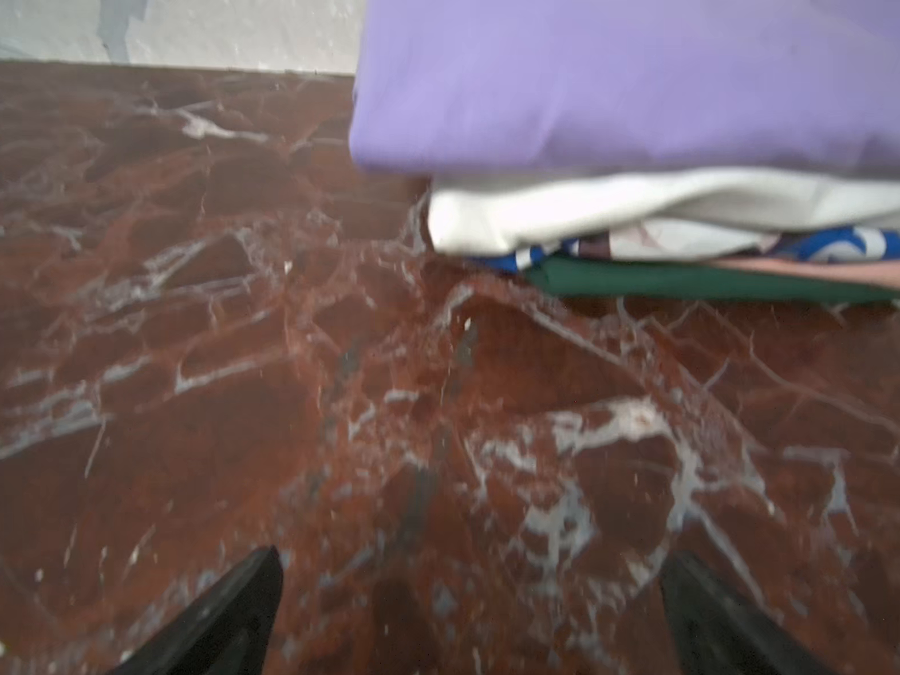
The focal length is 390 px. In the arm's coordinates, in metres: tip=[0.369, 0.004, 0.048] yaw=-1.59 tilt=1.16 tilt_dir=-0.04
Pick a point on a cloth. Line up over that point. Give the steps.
Cloth: at (852, 87)
Where the gripper would land: (456, 597)
Offset right in the image ~ 0.118 m
Offset up in the image ~ 0.111 m
Image right, in the arm's axes = (cos(yaw), sin(yaw)) = (cos(-1.59), sin(-1.59)) = (-0.019, -1.000)
Image up, in the arm's axes = (-sin(yaw), cos(yaw)) = (1.000, -0.019)
Move = offset right * image right + offset up * image up = 0.118 * (-0.019, -1.000) + 0.111 * (1.000, -0.019) = (0.109, -0.120) m
New position = tip + move = (0.369, 0.004) + (0.109, -0.120) = (0.478, -0.116) m
Distance to move = sqrt(0.109**2 + (-0.120)**2) = 0.162 m
Lined up already (within 0.02 m)? 0.162 >= 0.02, so no
